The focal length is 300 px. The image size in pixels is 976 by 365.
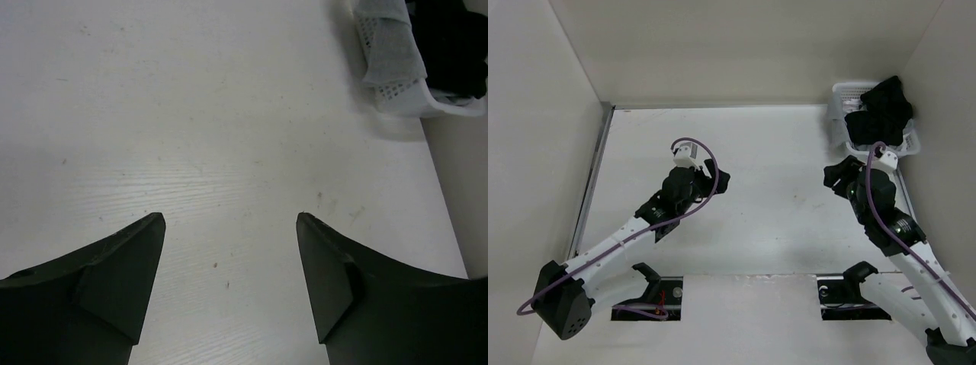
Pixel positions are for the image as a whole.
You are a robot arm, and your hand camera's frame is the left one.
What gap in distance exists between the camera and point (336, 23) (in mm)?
581

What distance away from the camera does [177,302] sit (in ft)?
1.009

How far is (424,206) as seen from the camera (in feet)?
1.954

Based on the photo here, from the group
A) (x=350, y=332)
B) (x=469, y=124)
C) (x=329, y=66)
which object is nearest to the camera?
(x=350, y=332)

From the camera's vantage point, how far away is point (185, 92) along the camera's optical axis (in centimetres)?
36.9

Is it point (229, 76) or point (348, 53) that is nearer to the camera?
point (229, 76)

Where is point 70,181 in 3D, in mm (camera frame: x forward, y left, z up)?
(282, 160, 5)

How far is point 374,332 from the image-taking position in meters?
0.067

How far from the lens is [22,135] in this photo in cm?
27.0

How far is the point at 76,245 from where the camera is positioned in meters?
0.273

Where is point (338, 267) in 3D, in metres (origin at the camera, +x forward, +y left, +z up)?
(0.088, -0.030, -0.024)

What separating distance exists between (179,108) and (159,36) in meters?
0.098

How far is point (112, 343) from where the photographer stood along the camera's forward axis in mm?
93

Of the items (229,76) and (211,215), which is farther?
(229,76)

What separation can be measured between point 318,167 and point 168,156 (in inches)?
9.36

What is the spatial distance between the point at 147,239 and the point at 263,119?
0.330m

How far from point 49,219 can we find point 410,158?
2.082 feet
